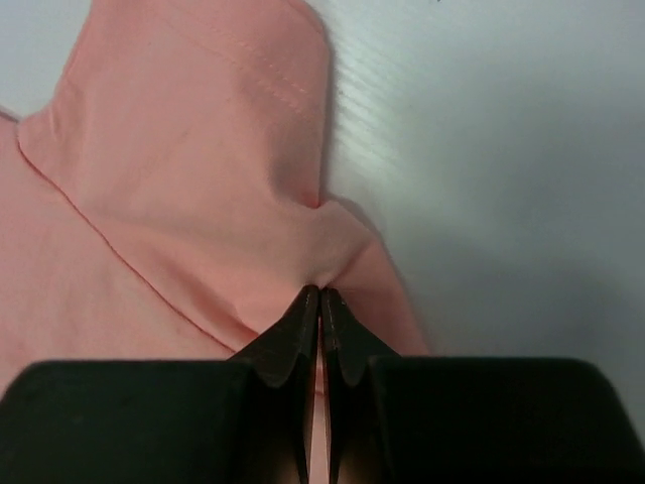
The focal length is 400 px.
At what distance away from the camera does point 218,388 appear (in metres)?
0.039

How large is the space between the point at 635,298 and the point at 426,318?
0.072 m

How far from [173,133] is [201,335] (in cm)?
8.8

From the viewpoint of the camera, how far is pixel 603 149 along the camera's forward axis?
0.127 meters

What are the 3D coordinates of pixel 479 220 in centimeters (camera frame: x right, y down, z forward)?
(5.7, -0.7, 14.1)

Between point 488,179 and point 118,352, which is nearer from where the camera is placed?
point 488,179

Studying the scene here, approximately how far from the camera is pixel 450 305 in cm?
15.1

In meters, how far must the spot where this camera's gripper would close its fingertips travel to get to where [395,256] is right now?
0.032

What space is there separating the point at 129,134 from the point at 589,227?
0.571 ft

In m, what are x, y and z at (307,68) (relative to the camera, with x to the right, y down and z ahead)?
(-0.004, -0.060, 0.137)

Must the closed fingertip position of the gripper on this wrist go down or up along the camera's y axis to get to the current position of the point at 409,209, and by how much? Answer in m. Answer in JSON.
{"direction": "up", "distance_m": 0.032}

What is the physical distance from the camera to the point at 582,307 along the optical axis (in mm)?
142

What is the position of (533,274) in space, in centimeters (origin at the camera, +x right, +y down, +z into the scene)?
(7.8, 1.2, 14.2)

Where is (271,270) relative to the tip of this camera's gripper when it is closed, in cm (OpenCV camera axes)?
(-1.9, -0.9, 0.8)

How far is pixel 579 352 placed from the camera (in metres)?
0.147

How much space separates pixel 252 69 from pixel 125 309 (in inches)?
4.79

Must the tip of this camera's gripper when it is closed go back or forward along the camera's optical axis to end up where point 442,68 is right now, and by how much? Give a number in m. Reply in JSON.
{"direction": "back", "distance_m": 0.019}

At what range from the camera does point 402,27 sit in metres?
0.129

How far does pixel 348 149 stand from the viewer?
0.143 m

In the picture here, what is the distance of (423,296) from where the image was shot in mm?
152

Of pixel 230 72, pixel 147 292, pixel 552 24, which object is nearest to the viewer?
pixel 552 24

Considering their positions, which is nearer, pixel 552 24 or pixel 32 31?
pixel 552 24

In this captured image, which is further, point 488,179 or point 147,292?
point 147,292

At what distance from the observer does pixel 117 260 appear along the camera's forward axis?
0.584 feet

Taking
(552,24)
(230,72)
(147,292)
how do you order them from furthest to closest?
1. (147,292)
2. (230,72)
3. (552,24)

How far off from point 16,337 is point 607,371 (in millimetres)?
246

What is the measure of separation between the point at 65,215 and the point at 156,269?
0.161ft
